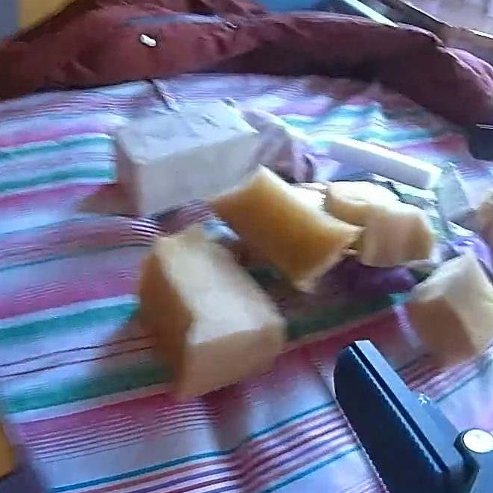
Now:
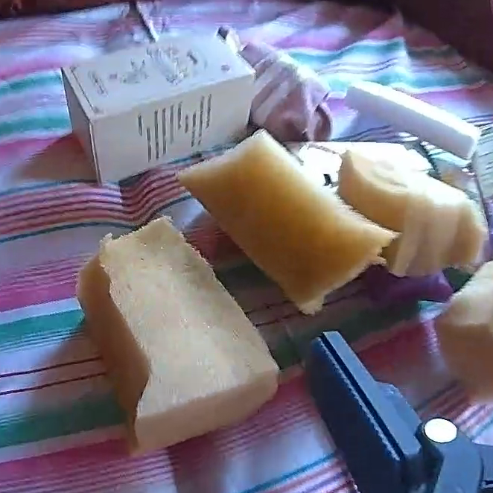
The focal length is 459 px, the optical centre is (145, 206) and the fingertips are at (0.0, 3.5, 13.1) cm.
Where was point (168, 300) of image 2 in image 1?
[203, 276]
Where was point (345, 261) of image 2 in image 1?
[326, 249]
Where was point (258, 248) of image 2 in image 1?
[263, 246]
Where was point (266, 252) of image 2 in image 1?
[270, 248]
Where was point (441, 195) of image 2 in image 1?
[397, 206]
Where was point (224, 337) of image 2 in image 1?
[244, 300]
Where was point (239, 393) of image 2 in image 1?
[255, 335]
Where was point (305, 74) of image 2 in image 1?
[294, 132]
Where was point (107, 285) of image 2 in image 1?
[159, 267]
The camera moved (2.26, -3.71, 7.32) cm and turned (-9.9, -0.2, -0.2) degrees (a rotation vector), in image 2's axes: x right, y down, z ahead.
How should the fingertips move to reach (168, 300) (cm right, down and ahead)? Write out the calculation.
In image 1: (203, 276)
Lens distortion: small
With the camera's turn undone = (203, 276) rotated by (9.9, 0.2, 0.2) degrees = (204, 196)
Parallax in y = 196 − 300 = -104 px
Pixels from centre = 196 − 206 = -10 px
Depth = (focal length × move down − pixels from centre × move ahead) ÷ parallax = (459 × (-3.71) − (-10) × 7.32) ÷ (-104) = (-1702.89 − (-73.2)) ÷ (-104) = -1629.69 ÷ (-104) = 15.7 cm
Right of the camera = (x − centre x) × depth ÷ focal length = (168 − 145) × 15.7 ÷ 459 = 0.8 cm
Down from the camera = (y − centre y) × depth ÷ focal length = (300 − 206) × 15.7 ÷ 459 = 3.2 cm
From the fingertips = (right, down, depth) − fingertips = (0.8, 3.2, 15.7) − (0.0, 3.5, 13.1) = (0.8, -0.3, 2.6) cm
Between the fingers? no
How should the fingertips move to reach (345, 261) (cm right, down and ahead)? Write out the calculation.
In image 1: (326, 249)
Lens distortion: large, but it has little effect on this depth
With the camera's turn undone = (326, 249) rotated by (9.9, 0.2, 0.2) degrees = (328, 170)
Parallax in y = 170 − 261 = -91 px
Pixels from centre = 170 − 206 = -36 px
Depth = (focal length × move down − pixels from centre × move ahead) ÷ parallax = (459 × (-3.71) − (-36) × 7.32) ÷ (-91) = (-1702.89 − (-263.52)) ÷ (-91) = -1439.37 ÷ (-91) = 15.8 cm
Right of the camera ≈ 7.4 cm
Down from the camera ≈ 2.0 cm
From the fingertips = (right, down, depth) − fingertips = (7.4, 2.0, 15.8) − (0.0, 3.5, 13.1) = (7.4, -1.5, 2.7) cm
Between the fingers? no
